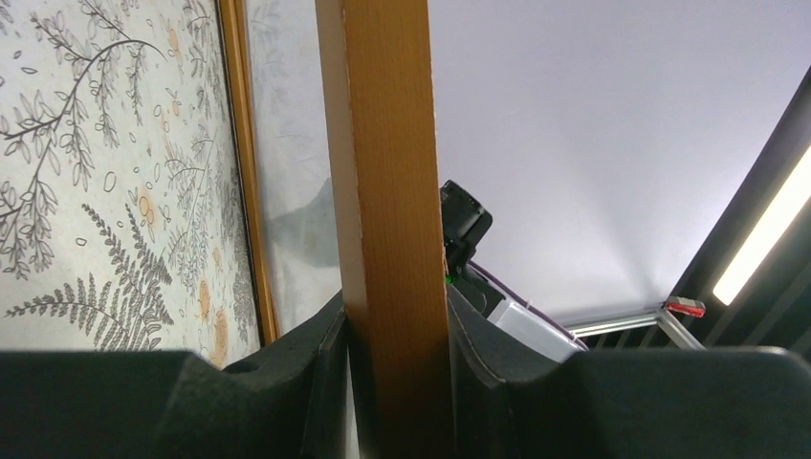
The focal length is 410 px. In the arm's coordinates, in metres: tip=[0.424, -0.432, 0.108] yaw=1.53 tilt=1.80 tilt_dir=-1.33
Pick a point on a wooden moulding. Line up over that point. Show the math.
Wooden moulding: pixel (373, 31)
Spot straight below the gripper: (107, 332)
Gap right in the image ~ 0.015 m
Gap up in the image ~ -0.086 m (as if seen from straight overhead; perspective puts the point's pixel above the landing spot)
Image right, in the arm's axes = (cos(yaw), sin(yaw)) = (cos(1.53), sin(1.53)) = (0.041, 0.999)
Image up, in the arm's axes = (-sin(yaw), cos(yaw)) = (-0.999, 0.041)
Move = gap right * image right + gap up * image up = 0.015 * (0.041, 0.999) + (-0.086) * (-0.999, 0.041) = (0.087, 0.011) m
Goal = tip + move = (0.424, -0.432) + (0.087, 0.011) = (0.511, -0.421) m
Distance to move = sqrt(0.087**2 + 0.011**2) = 0.088 m
Lined up already (within 0.02 m)? 0.088 >= 0.02, so no
